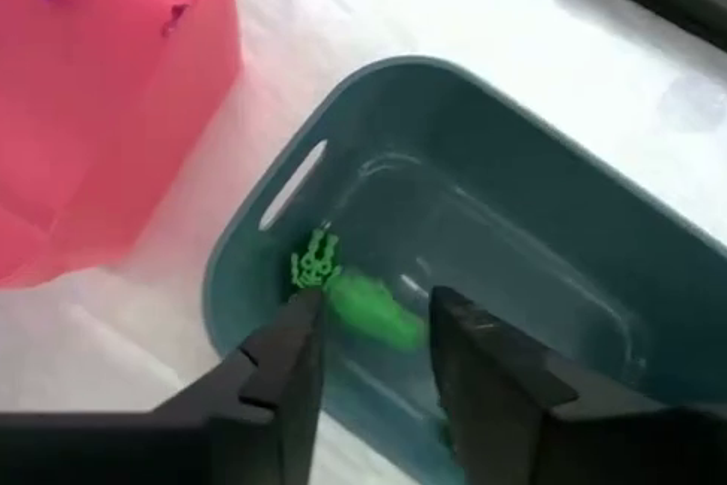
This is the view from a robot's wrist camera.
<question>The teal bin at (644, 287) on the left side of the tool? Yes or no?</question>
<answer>No.</answer>
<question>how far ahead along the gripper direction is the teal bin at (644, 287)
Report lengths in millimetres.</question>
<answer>About 47 millimetres.</answer>
